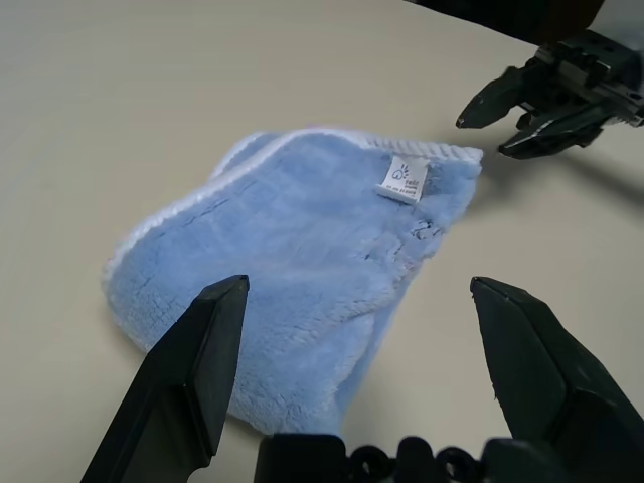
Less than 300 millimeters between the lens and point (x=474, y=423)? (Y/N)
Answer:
Y.
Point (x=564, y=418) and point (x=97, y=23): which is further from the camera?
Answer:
Point (x=97, y=23).
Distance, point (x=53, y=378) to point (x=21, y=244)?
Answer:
87 millimeters.
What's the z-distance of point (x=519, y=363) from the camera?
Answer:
89 millimeters.
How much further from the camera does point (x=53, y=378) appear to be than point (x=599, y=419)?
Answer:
103 millimeters.
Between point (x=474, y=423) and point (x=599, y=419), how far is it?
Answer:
130 millimeters.
